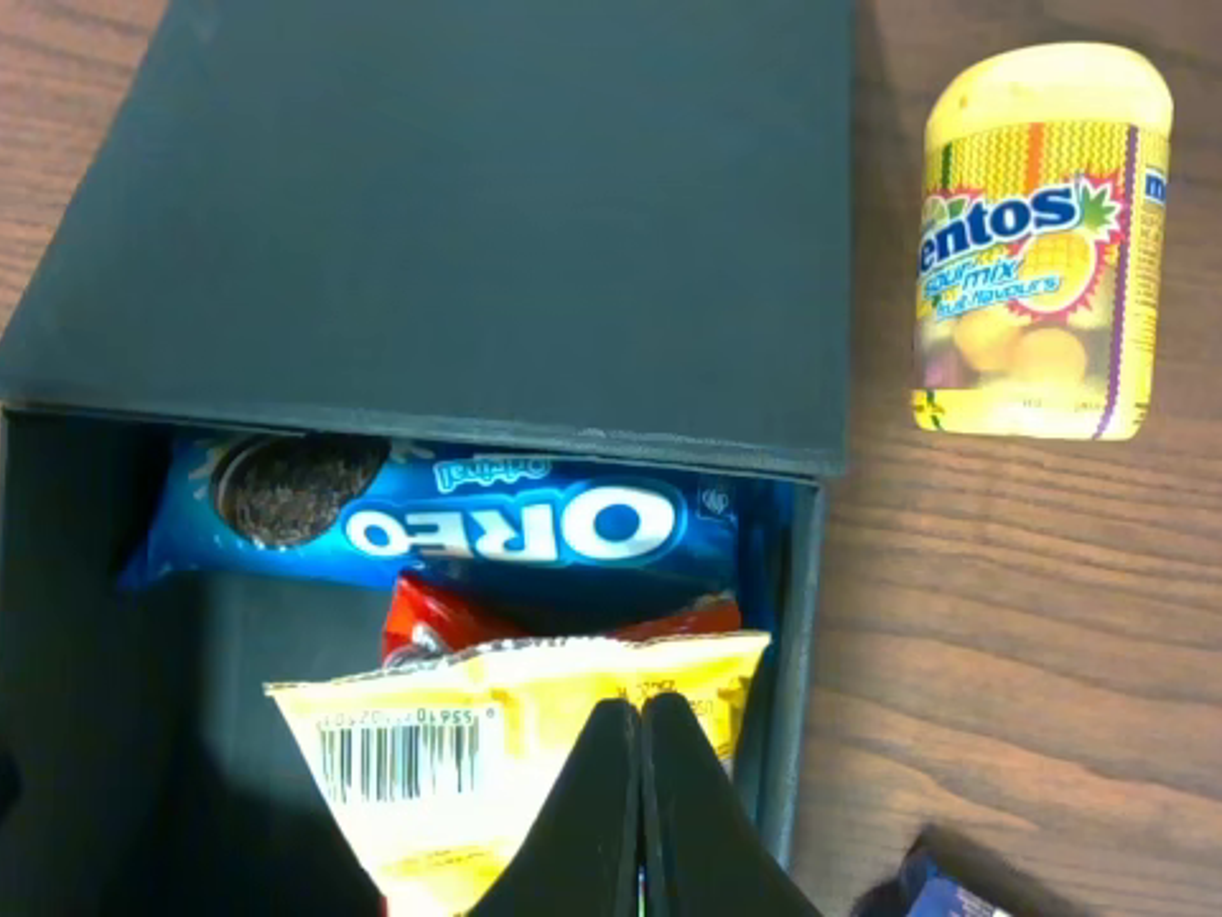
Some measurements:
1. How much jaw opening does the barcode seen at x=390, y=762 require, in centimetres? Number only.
1.6
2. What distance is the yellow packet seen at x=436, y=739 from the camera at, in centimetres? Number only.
18.2
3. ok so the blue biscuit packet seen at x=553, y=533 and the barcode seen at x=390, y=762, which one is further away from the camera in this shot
blue biscuit packet
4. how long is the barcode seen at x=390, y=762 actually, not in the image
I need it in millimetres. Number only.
40
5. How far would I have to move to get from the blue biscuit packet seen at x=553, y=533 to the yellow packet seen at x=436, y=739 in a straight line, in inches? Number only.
2.4
